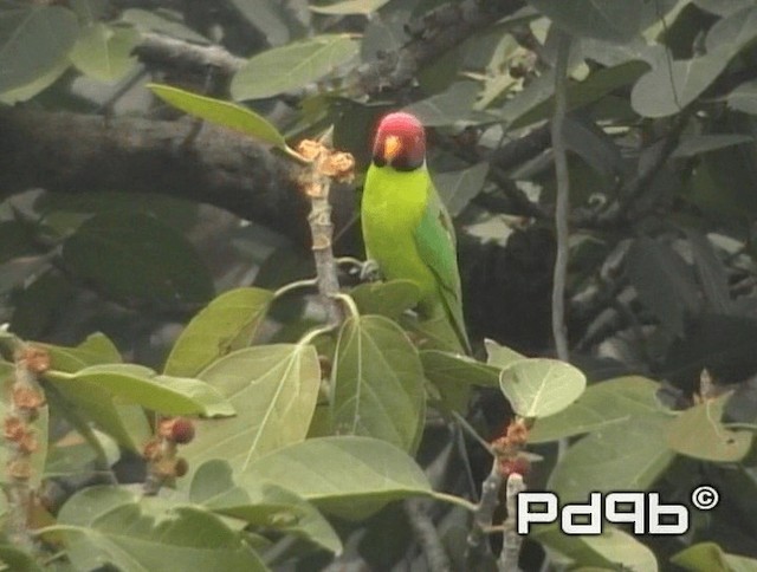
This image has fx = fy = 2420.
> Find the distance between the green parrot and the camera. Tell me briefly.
Measured from the camera, the green parrot is 6.0 feet away.
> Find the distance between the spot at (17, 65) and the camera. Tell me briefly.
Measured from the camera, the spot at (17, 65) is 5.8 feet away.
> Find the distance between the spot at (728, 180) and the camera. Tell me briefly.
Measured from the camera, the spot at (728, 180) is 6.0 feet away.
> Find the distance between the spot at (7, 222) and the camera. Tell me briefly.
Measured from the camera, the spot at (7, 222) is 6.4 feet away.
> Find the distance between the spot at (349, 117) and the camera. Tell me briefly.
Measured from the camera, the spot at (349, 117) is 6.0 feet away.
